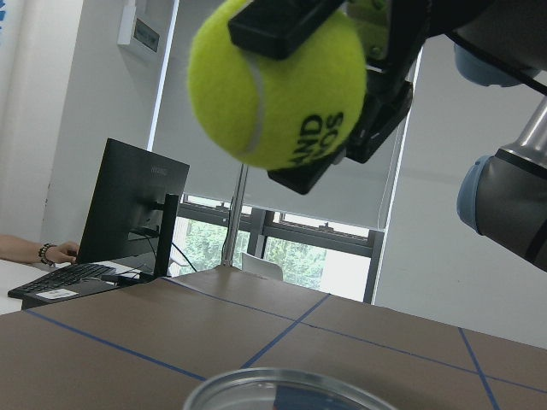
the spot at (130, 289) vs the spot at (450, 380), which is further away The spot at (130, 289) is deeper.
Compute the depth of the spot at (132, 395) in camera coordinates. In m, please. It's about 0.50 m away.
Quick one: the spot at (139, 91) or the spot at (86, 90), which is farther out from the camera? It would be the spot at (139, 91).
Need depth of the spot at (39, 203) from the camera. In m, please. Maybe 2.03 m.
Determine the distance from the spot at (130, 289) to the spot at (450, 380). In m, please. About 0.71 m apart.
